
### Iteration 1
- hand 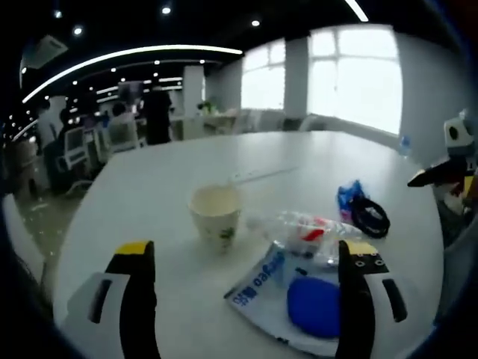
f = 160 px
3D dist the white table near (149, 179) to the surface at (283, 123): 2468 millimeters
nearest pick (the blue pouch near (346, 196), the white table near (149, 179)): the blue pouch
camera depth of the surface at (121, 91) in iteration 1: 1869 millimeters

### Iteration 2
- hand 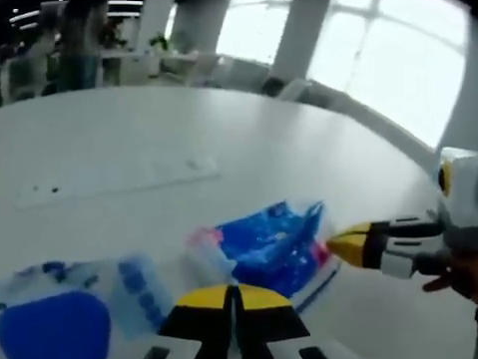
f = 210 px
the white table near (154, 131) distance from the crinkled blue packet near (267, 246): 313 millimeters
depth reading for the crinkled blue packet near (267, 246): 159 millimeters
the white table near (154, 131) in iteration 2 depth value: 370 millimeters
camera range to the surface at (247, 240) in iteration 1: 233 millimeters
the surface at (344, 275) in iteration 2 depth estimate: 200 millimeters
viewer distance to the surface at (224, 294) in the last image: 98 millimeters
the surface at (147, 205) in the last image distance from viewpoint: 215 millimeters
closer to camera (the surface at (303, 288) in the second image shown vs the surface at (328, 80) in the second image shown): the surface at (303, 288) in the second image shown
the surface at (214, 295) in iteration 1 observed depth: 145 millimeters
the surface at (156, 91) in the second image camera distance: 628 millimeters
